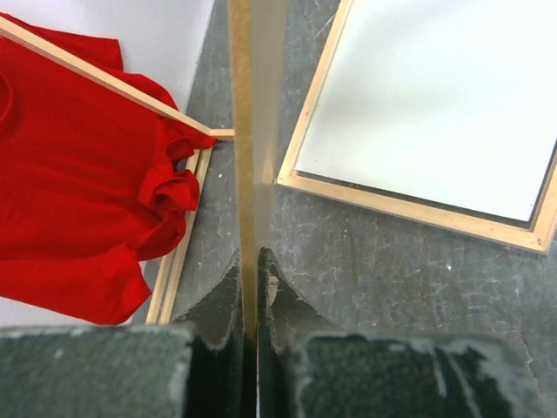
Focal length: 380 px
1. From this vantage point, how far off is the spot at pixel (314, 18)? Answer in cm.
approx. 62.4 cm
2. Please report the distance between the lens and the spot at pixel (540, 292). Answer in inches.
approx. 14.5 in
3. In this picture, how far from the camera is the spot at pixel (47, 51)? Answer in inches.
approx. 17.6 in
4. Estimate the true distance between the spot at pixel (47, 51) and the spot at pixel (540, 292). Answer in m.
approx. 0.605 m
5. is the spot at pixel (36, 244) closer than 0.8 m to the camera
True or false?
true
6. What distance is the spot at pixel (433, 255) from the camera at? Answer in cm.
approx. 43.0 cm
